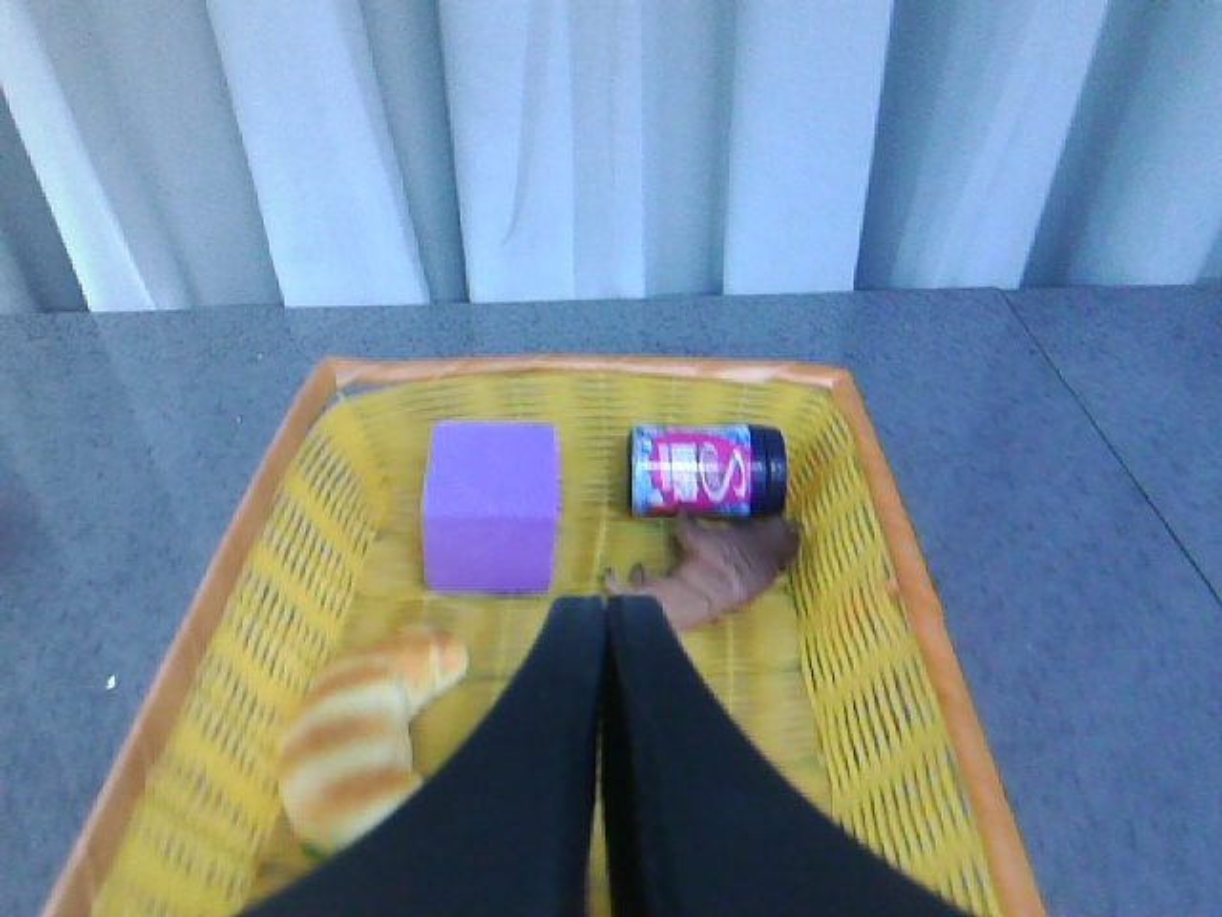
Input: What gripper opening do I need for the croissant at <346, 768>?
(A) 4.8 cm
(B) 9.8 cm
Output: (A)
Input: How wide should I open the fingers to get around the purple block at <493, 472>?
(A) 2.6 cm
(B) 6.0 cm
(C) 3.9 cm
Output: (B)
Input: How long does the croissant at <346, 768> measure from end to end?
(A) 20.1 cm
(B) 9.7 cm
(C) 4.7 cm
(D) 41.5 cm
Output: (B)
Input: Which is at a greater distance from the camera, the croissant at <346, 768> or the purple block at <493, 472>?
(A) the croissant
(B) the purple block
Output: (B)
